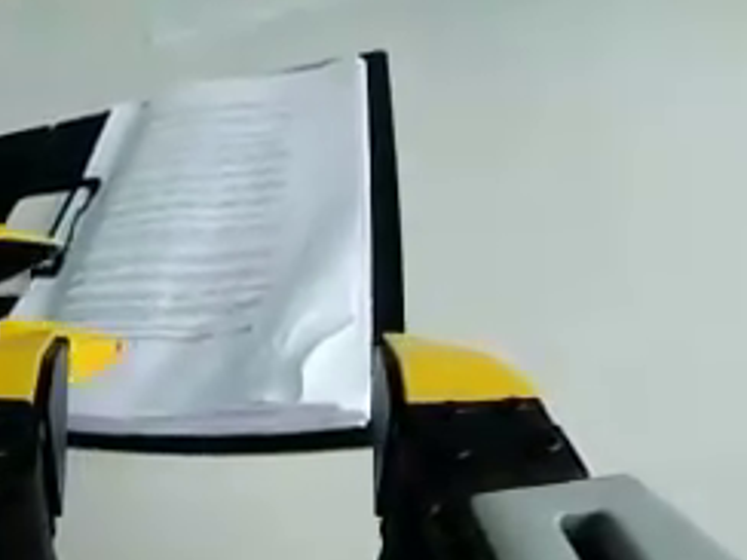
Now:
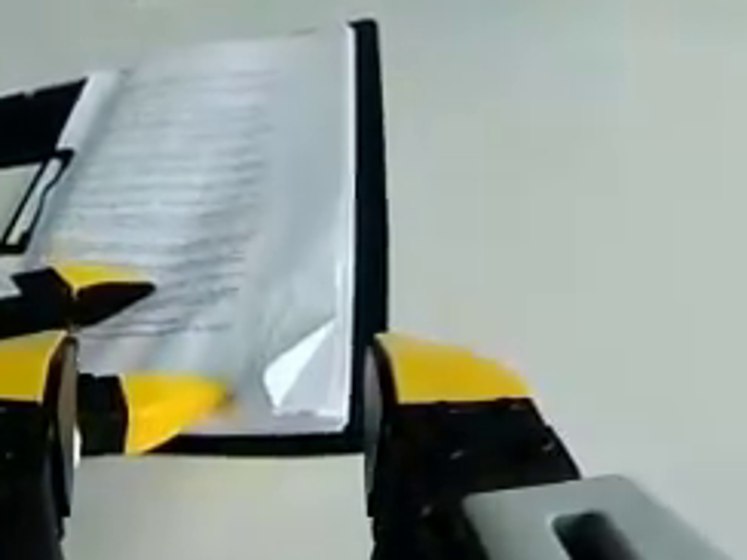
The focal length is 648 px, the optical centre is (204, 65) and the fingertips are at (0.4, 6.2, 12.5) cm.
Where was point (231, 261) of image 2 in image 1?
[252, 274]
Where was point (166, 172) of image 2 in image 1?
[188, 193]
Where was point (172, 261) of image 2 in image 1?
[197, 274]
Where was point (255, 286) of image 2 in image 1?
[276, 296]
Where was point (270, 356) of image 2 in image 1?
[290, 358]
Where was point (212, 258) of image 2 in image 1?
[235, 271]
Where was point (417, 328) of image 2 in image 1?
[427, 331]
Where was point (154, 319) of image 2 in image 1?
[181, 326]
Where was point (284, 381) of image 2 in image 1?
[303, 381]
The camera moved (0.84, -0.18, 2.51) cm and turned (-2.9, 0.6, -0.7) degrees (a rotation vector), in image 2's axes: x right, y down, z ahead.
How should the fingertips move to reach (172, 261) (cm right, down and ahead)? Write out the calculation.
In image 1: (197, 274)
Lens distortion: too large to triangulate
Depth by eye ≈ 31.2 cm
Right of the camera ≈ -1.6 cm
Down from the camera ≈ 9.8 cm
Offset = (right, down, depth) - fingertips = (-1.6, 9.8, 31.2) - (0.4, 6.2, 12.5) = (-2.0, 3.6, 18.7) cm
If I closed now, would that point be between the fingertips? no
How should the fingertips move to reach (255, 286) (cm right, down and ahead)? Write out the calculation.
In image 1: (276, 296)
Lens distortion: too large to triangulate
Depth by eye ≈ 27.7 cm
Right of the camera ≈ 2.3 cm
Down from the camera ≈ 9.9 cm
Offset = (right, down, depth) - fingertips = (2.3, 9.9, 27.7) - (0.4, 6.2, 12.5) = (1.9, 3.7, 15.2) cm
If I closed now, would that point be between the fingertips? no
